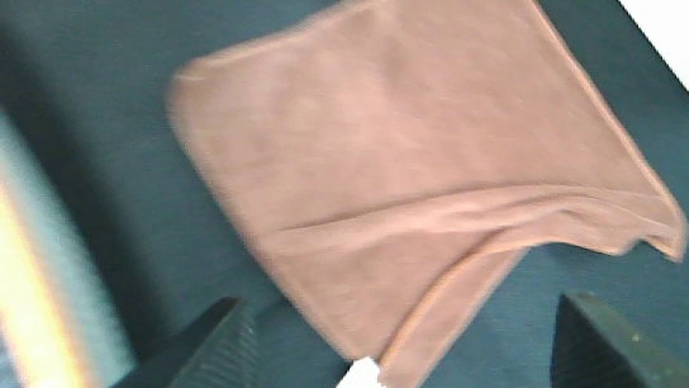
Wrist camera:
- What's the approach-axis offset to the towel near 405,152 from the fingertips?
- Something like 38.2 cm.
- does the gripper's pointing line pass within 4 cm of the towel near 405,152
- no
